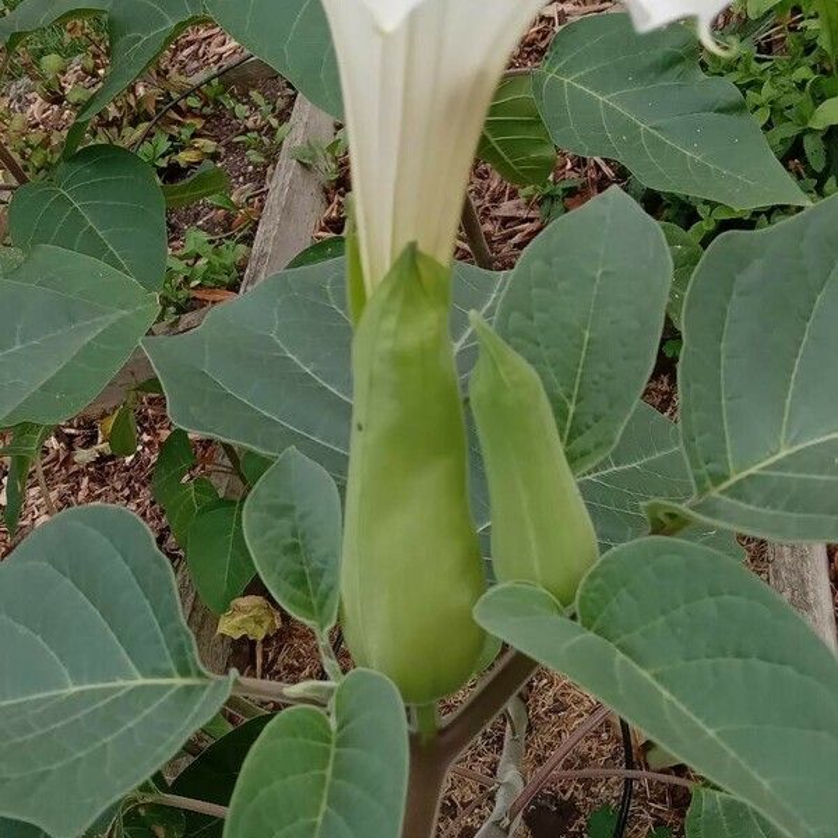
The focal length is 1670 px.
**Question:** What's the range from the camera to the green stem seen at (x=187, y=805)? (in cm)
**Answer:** 43.6

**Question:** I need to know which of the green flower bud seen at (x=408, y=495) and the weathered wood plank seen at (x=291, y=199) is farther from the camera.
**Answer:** weathered wood plank

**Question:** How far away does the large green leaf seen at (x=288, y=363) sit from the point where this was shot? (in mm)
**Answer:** 407

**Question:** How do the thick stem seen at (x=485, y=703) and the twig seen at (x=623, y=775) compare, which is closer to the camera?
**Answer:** thick stem

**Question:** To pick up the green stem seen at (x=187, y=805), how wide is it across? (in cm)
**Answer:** 0.3

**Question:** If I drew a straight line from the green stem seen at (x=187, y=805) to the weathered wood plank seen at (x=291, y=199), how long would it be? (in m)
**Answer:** 0.496

